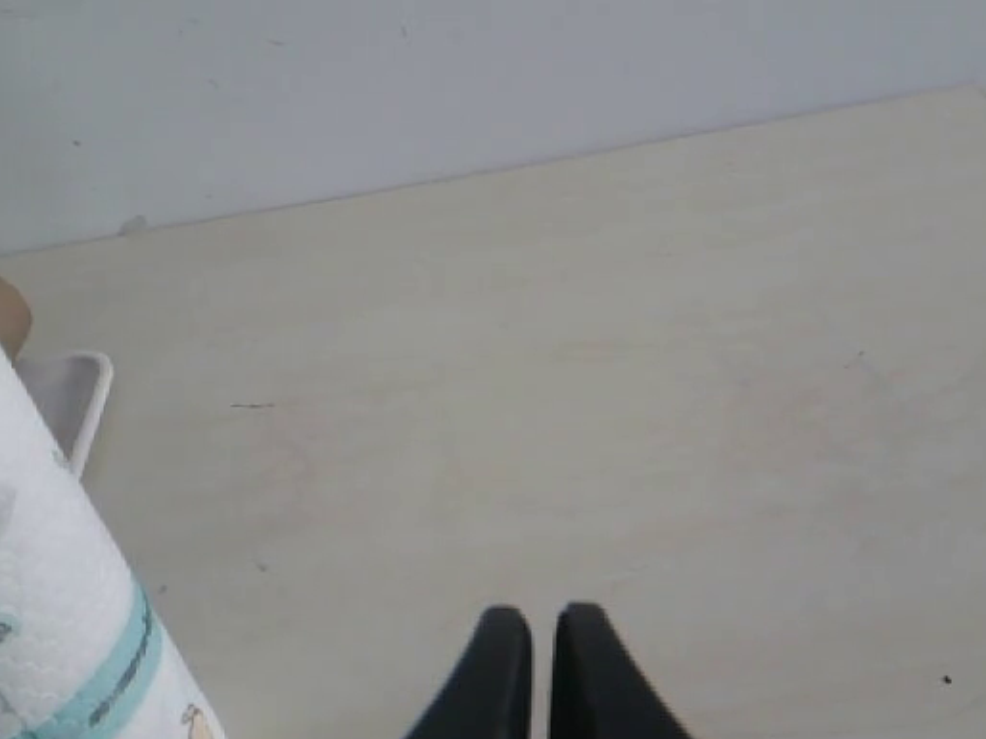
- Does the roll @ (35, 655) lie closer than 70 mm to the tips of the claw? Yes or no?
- no
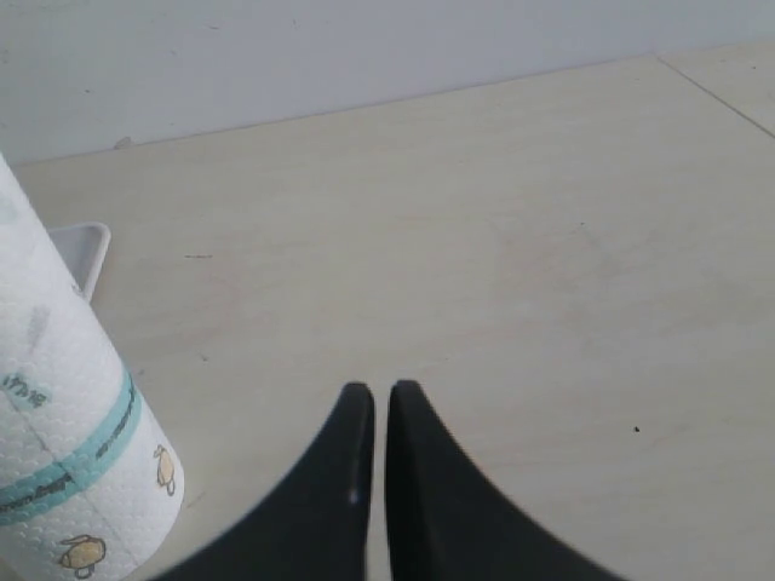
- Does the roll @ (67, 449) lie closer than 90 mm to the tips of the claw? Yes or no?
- no
